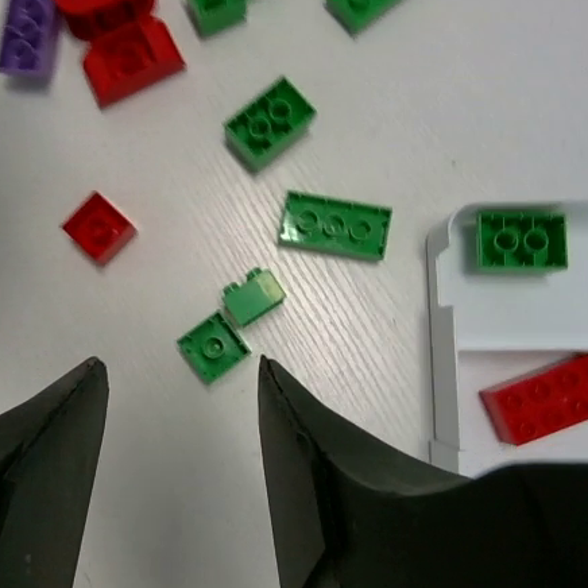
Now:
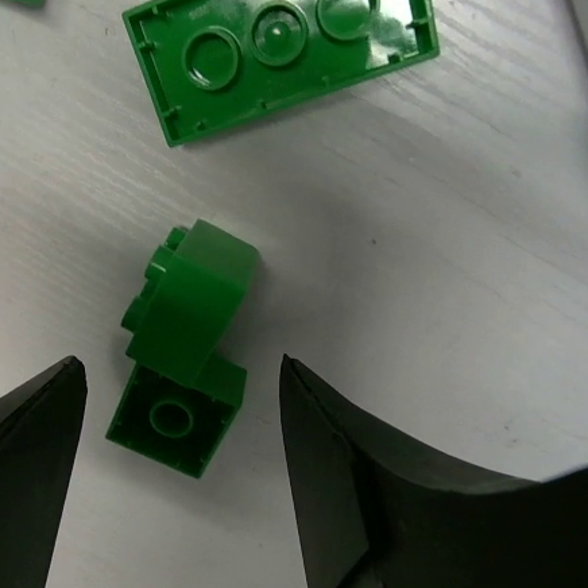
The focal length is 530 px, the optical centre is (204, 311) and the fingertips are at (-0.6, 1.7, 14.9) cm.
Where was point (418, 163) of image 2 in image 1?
[361, 299]
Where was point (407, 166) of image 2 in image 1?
[357, 298]
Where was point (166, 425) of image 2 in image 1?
[209, 348]
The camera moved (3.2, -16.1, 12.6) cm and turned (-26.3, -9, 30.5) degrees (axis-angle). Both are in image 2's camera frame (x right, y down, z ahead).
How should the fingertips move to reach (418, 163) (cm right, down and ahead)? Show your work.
Same point in image 1: (361, 299)
Lens distortion: small
Corrected for the turn = (361, 299) rotated by (26.3, 9, -30.5) degrees = (381, -94)
Parallax in y = -94 - 163 = -257 px
Pixels from centre = -94 - 311 = -405 px
Depth = (focal length · move down - pixels from centre · move ahead) / parallax = (530 · (-16.1) - (-405) · 12.6) / (-257) = (-8533 - (-5103)) / (-257) = -3430 / (-257) = 13.3 cm
Right of the camera = (x - centre x) · depth / focal length = (418 - 204) · 13.3 / 530 = 5.4 cm
Down from the camera = (y - centre y) · depth / focal length = (163 - 311) · 13.3 / 530 = -3.7 cm
From the fingertips = (right, down, depth) - fingertips = (5.4, -3.7, 13.3) - (-0.6, 1.7, 14.9) = (6.0, -5.4, -1.6) cm
Between the fingers? no
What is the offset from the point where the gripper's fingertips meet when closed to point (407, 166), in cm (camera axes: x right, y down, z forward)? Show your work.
Same point in image 1: (357, 298)
Lens distortion: small
Corrected for the turn = (357, 298) rotated by (26.3, 9, -30.5) degrees = (376, -92)
Parallax in y = -92 - 166 = -258 px
Pixels from centre = -92 - 311 = -403 px
Depth = (focal length · move down - pixels from centre · move ahead) / parallax = (530 · (-16.1) - (-403) · 12.6) / (-258) = (-8533 - (-5077.8)) / (-258) = -3455.2 / (-258) = 13.4 cm
Right of the camera = (x - centre x) · depth / focal length = (407 - 204) · 13.4 / 530 = 5.1 cm
Down from the camera = (y - centre y) · depth / focal length = (166 - 311) · 13.4 / 530 = -3.7 cm
From the fingertips = (right, down, depth) - fingertips = (5.1, -3.7, 13.4) - (-0.6, 1.7, 14.9) = (5.7, -5.4, -1.5) cm
Between the fingers? no
